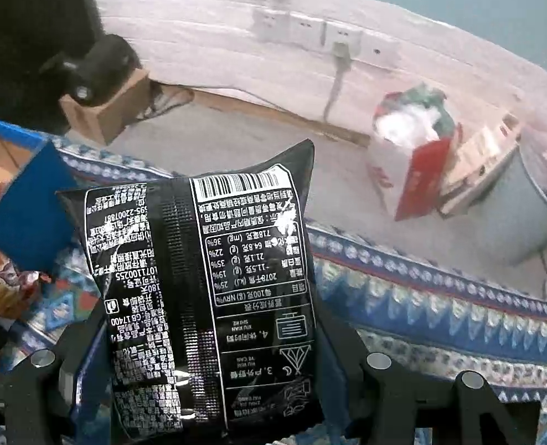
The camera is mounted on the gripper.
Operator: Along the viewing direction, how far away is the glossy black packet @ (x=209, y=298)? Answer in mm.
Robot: It's about 96 millimeters away.
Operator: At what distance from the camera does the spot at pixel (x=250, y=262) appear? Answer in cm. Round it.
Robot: Somewhere near 10 centimeters.
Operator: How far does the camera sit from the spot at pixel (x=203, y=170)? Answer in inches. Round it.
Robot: Roughly 34 inches.
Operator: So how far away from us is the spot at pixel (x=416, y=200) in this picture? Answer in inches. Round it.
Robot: It's roughly 29 inches from the lens.
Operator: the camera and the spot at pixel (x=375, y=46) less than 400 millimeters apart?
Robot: No
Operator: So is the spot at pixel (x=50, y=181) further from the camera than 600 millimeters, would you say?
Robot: No
